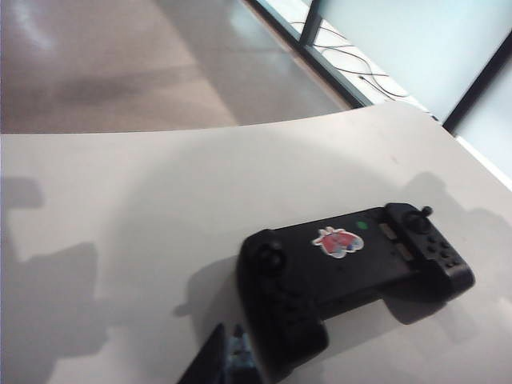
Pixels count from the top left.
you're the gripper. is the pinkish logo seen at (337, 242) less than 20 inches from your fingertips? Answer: Yes.
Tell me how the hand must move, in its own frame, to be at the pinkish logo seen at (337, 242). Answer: 3.0 inches right / 5.0 inches down / 8.3 inches forward.
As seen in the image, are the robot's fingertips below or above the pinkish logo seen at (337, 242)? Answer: Below.
